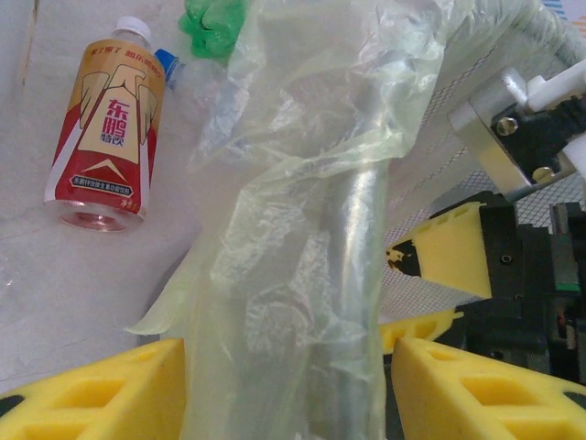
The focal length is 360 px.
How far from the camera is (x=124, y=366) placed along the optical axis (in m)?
0.074

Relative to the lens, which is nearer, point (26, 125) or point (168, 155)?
point (26, 125)

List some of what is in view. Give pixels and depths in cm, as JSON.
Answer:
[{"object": "blue-capped bottle", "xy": [167, 62], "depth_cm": 33.1}, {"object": "green bottle", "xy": [215, 23], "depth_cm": 34.9}, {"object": "amber bottle", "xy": [105, 127], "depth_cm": 25.3}]

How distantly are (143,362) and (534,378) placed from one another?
0.078 meters

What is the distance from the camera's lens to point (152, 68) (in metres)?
0.292

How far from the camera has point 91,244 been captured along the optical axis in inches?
11.36

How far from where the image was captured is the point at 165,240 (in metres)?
0.321

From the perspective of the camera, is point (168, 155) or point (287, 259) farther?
point (168, 155)

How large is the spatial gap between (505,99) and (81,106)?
0.263 metres

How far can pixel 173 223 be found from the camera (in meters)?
0.329

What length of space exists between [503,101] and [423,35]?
0.040 metres

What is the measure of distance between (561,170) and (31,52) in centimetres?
37.9

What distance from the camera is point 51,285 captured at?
0.268 m

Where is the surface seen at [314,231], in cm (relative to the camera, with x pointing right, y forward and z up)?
(0.6, 7.9, -0.2)

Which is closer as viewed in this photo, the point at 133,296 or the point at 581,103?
the point at 581,103

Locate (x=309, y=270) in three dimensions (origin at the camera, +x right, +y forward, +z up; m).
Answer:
(0.005, 0.076, -0.011)

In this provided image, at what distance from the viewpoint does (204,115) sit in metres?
0.374

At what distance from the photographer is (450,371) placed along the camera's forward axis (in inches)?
2.76
